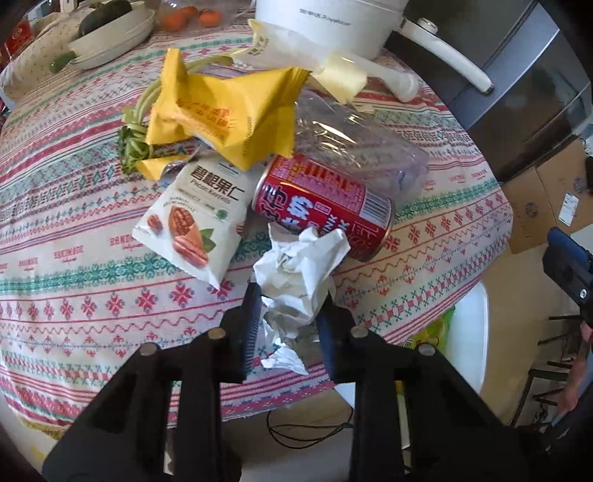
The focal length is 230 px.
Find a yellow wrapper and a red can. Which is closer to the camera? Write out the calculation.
Yellow wrapper: pixel (244, 116), depth ≈ 10.4 cm
Red can: pixel (299, 193), depth ≈ 12.7 cm
Comparison: 10.4 < 12.7
Closer to the camera: yellow wrapper
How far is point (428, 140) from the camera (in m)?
0.235
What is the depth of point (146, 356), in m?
0.061
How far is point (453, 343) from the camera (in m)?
0.291
